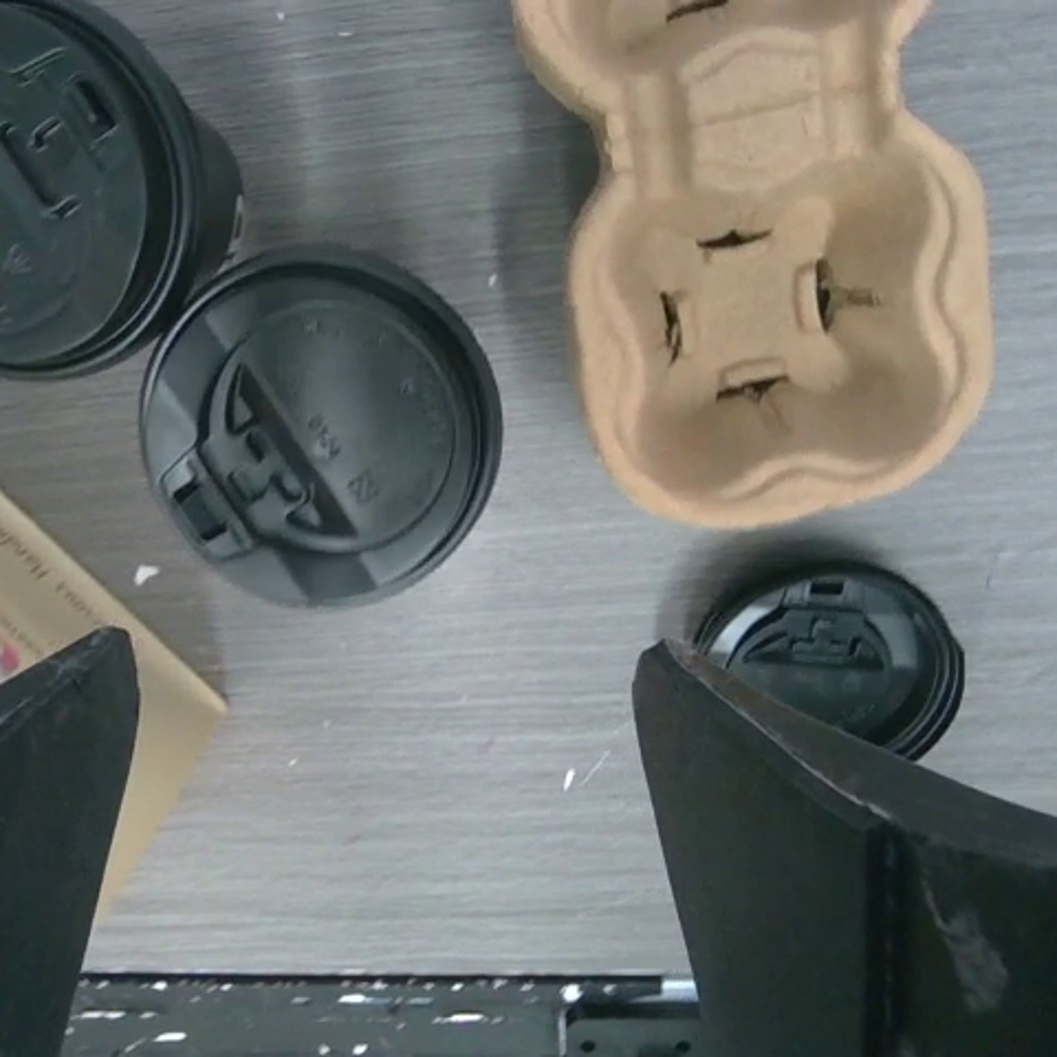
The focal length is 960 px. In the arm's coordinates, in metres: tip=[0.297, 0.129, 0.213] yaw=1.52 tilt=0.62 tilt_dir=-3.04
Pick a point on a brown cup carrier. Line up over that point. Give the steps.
Brown cup carrier: at (780, 269)
Where the gripper would land: (428, 522)
Offset right in the image ≈ 0.098 m
Offset up in the image ≈ 0.060 m
Image right, in the arm's axes = (cos(yaw), sin(yaw)) = (cos(1.52), sin(1.52)) = (0.051, 0.999)
Image up, in the arm's axes = (-sin(yaw), cos(yaw)) = (-0.999, 0.051)
Move = offset right · image right + offset up · image up = 0.098 · (0.051, 0.999) + 0.060 · (-0.999, 0.051) = (-0.055, 0.101) m
Goal = tip + move = (0.297, 0.129) + (-0.055, 0.101) = (0.242, 0.230) m
Distance to move = √((-0.055)² + 0.101²) = 0.115 m
Lined up already (within 0.02 m)? 0.115 ≥ 0.02, so no
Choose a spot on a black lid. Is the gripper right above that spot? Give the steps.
Black lid: at (14, 181)
Where the gripper would land: (428, 522)
Offset right in the image ≈ -0.095 m
Offset up in the image ≈ 0.079 m
Image right, in the arm's axes = (cos(yaw), sin(yaw)) = (cos(1.52), sin(1.52)) = (0.051, 0.999)
Image up, in the arm's axes = (-sin(yaw), cos(yaw)) = (-0.999, 0.051)
Move = offset right · image right + offset up · image up = -0.095 · (0.051, 0.999) + 0.079 · (-0.999, 0.051) = (-0.084, -0.091) m
Goal = tip + move = (0.297, 0.129) + (-0.084, -0.091) = (0.213, 0.038) m
Distance to move = √((-0.084)² + (-0.091)²) = 0.124 m
Lined up (within 0.02 m)? 0.124 ≥ 0.02, so no
